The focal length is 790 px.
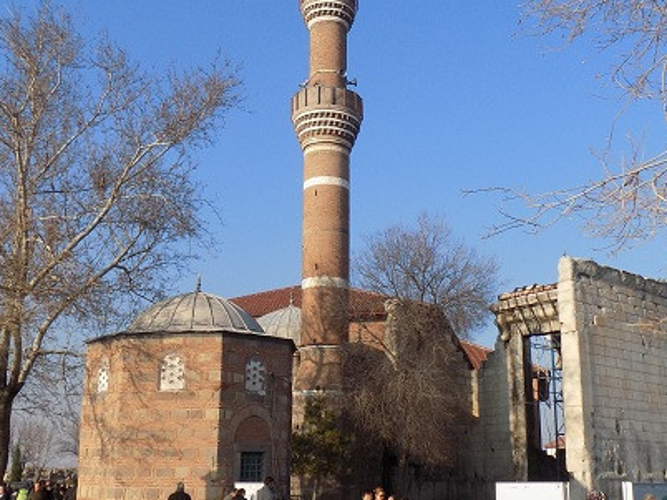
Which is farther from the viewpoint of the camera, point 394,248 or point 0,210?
point 394,248

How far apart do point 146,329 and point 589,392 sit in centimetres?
1139

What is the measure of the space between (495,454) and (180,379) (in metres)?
19.3

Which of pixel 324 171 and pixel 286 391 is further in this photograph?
pixel 324 171

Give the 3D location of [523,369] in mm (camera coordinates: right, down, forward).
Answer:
(7510, 4711, 31041)

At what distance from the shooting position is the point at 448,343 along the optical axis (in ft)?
106

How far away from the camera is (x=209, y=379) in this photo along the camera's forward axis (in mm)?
16365

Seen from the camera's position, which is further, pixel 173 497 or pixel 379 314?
pixel 379 314

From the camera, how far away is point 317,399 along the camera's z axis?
2902 centimetres

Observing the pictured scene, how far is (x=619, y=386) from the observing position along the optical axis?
2142 cm

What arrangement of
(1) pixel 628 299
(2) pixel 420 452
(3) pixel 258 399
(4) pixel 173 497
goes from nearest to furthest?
1. (4) pixel 173 497
2. (3) pixel 258 399
3. (1) pixel 628 299
4. (2) pixel 420 452

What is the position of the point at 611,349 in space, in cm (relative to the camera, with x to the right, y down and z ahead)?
(766, 274, 2157)

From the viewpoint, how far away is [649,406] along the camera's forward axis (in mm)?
22128

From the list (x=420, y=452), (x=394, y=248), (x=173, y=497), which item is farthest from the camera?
(x=394, y=248)

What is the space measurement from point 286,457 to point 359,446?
1205 centimetres

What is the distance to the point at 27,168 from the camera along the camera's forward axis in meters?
18.1

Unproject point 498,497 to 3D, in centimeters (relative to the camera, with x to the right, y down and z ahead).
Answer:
(255, 380, 1213)

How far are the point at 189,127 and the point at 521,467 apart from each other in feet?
65.4

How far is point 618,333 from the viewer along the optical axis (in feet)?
72.0

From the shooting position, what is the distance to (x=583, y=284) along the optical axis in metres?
21.6

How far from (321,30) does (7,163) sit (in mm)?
19311

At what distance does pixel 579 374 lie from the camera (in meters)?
20.4

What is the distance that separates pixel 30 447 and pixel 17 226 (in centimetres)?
6119
